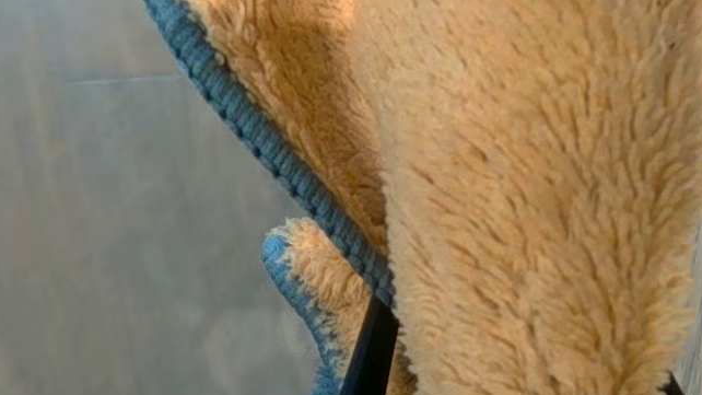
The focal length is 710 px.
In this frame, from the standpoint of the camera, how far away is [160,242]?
314 millimetres

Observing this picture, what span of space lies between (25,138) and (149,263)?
0.070 metres

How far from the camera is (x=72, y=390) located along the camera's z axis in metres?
0.345

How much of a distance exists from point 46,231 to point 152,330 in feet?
0.204

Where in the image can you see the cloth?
(564,206)

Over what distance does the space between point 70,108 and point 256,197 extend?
3.22 inches

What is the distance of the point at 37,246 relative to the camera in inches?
12.76

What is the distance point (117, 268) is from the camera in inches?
12.66

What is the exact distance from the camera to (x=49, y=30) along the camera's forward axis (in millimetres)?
295

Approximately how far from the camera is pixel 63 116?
305 mm

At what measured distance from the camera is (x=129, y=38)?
0.291 m

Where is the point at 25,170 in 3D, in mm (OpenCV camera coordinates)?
(-137, -11, 314)

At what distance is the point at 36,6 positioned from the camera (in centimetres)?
29.3

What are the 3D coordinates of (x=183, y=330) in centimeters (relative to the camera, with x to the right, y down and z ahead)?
(-7.7, 6.1, 32.6)
